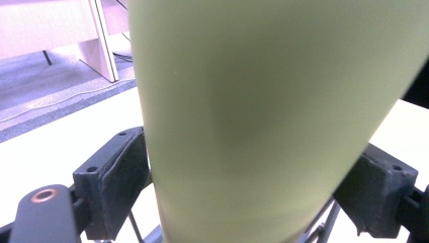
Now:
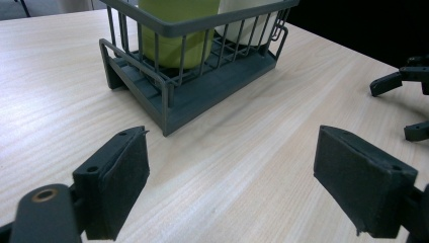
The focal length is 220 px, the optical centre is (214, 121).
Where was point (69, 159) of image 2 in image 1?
out of view
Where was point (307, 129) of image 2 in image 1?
out of view
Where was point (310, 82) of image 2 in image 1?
hidden
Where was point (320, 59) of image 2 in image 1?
[387, 136]
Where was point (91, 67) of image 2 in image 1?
hidden
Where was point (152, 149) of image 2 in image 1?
out of view
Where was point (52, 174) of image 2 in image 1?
out of view
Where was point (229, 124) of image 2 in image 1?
out of view
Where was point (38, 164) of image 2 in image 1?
out of view
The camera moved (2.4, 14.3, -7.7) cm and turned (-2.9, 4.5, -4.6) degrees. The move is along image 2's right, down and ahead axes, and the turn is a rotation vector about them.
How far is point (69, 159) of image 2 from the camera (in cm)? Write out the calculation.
Same point in image 1: out of view, so can't triangulate
Depth ~ 17.4 cm
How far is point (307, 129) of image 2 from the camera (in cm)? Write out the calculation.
Same point in image 1: out of view, so can't triangulate
Depth ~ 25.4 cm
